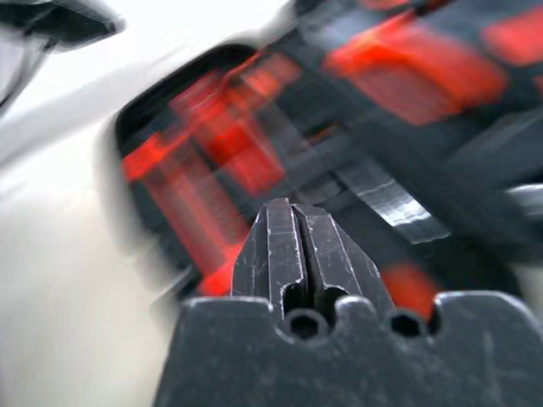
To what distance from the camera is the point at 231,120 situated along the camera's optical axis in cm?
21.9

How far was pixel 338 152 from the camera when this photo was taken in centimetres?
18.8

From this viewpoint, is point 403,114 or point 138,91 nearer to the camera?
point 403,114

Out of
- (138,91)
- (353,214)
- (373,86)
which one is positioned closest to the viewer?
(353,214)

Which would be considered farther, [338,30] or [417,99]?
[338,30]

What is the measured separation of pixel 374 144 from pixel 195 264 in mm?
116

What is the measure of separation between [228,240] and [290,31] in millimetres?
156

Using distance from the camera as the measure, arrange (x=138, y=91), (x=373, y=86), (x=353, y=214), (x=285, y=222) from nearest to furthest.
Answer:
(x=285, y=222), (x=353, y=214), (x=373, y=86), (x=138, y=91)

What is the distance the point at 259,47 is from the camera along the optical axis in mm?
241

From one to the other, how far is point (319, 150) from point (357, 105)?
3.3cm

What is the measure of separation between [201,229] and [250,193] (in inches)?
1.32

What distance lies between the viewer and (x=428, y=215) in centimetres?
16.3

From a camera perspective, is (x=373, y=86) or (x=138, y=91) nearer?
(x=373, y=86)

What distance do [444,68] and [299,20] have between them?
10.6 cm

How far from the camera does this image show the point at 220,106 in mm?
228

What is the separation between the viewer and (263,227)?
2.87 inches

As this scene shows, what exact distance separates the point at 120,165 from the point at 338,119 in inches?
6.29

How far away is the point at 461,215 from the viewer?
6.17 inches

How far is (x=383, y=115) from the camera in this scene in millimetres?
180

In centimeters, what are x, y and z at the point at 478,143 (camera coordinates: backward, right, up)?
(-16.5, 10.5, 3.0)

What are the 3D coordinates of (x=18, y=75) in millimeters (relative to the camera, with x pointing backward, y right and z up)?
(-332, -252, 128)

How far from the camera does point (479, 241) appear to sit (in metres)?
0.136

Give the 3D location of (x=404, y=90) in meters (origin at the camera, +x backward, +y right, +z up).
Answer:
(-0.185, 0.075, 0.063)
